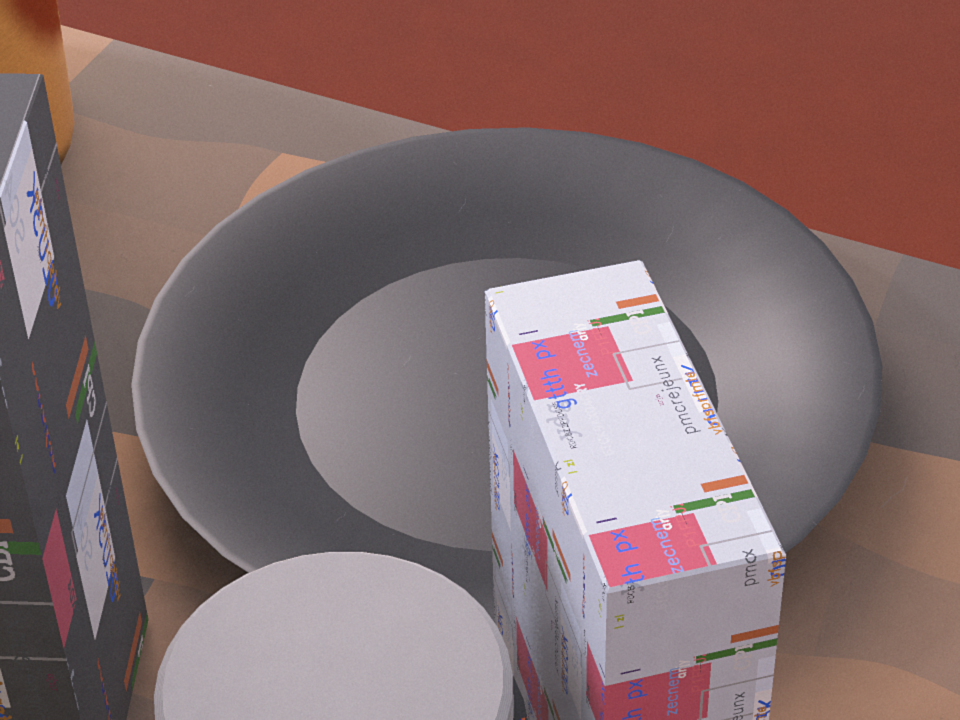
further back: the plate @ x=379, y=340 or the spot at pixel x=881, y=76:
The spot at pixel x=881, y=76.
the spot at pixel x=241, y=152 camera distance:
84.0 centimeters.
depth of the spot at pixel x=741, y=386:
73.0 centimeters.
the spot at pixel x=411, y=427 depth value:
72.3 centimeters.
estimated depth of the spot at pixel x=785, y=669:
65.1 centimeters.
